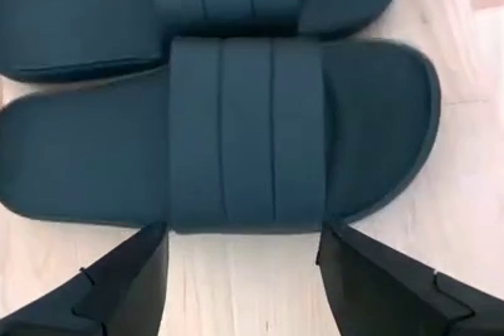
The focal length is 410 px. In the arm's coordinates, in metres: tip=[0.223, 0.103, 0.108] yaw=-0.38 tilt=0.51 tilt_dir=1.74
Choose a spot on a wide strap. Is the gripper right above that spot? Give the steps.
Wide strap: at (246, 82)
Spot straight below the gripper: (271, 220)
Error right in the image ≈ -0.009 m
Error up in the image ≈ 0.059 m
Image right, in the arm's axes = (cos(yaw), sin(yaw)) = (cos(-0.38), sin(-0.38)) = (0.929, -0.371)
Image up, in the arm's axes = (-sin(yaw), cos(yaw)) = (0.371, 0.929)
Move = error right · image right + error up · image up = -0.009 · (0.929, -0.371) + 0.059 · (0.371, 0.929) = (0.014, 0.058) m
Goal = tip + move = (0.223, 0.103) + (0.014, 0.058) = (0.237, 0.161) m
Distance to move = √(0.014² + 0.058²) = 0.060 m
Lined up (within 0.02 m)? 0.060 ≥ 0.02, so no
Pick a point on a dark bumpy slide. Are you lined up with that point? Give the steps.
Dark bumpy slide: at (79, 6)
Spot straight below the gripper: (271, 220)
Error right in the image ≈ -0.110 m
Error up in the image ≈ 0.118 m
Image right, in the arm's axes = (cos(yaw), sin(yaw)) = (cos(-0.38), sin(-0.38)) = (0.929, -0.371)
Image up, in the arm's axes = (-sin(yaw), cos(yaw)) = (0.371, 0.929)
Move = error right · image right + error up · image up = -0.110 · (0.929, -0.371) + 0.118 · (0.371, 0.929) = (-0.058, 0.150) m
Goal = tip + move = (0.223, 0.103) + (-0.058, 0.150) = (0.165, 0.253) m
Distance to move = √((-0.058)² + 0.150²) = 0.161 m
Lined up (within 0.02 m)? 0.161 ≥ 0.02, so no
